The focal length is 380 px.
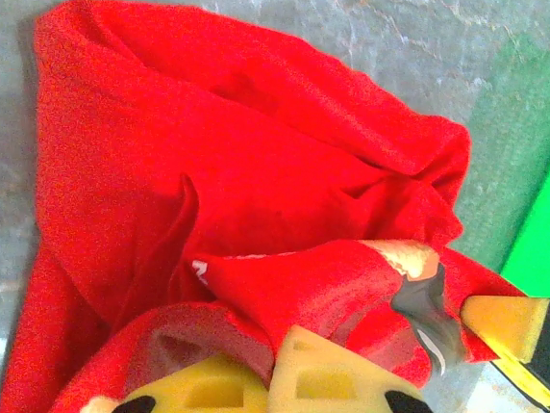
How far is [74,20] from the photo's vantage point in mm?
105

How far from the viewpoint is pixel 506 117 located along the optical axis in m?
0.341

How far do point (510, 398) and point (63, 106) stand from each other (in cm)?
82.7

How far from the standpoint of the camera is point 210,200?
0.147 meters

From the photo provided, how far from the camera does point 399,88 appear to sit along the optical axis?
0.223 m

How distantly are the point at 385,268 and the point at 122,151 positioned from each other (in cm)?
10.1

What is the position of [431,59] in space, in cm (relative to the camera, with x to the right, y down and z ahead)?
(9.6, -9.1, 23.4)

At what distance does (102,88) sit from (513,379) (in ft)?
0.806

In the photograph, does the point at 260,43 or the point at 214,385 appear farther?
the point at 260,43

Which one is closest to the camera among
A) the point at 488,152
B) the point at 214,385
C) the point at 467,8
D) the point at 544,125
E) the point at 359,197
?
the point at 214,385

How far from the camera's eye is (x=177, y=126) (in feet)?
0.428

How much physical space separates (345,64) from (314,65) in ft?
0.100

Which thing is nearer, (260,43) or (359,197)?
(260,43)

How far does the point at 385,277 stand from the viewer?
0.139 metres

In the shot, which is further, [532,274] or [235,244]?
[532,274]

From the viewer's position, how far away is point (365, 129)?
0.187 meters

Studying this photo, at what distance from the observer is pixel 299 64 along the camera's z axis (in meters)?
0.159

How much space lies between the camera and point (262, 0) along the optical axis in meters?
0.146

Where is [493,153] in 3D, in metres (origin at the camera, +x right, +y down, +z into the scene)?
(0.201, -0.049, 0.351)

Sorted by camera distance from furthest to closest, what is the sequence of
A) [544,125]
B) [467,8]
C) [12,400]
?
[544,125]
[467,8]
[12,400]

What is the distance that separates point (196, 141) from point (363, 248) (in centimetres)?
7.3

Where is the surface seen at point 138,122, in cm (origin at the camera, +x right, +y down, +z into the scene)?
(-4.5, -2.7, 12.3)
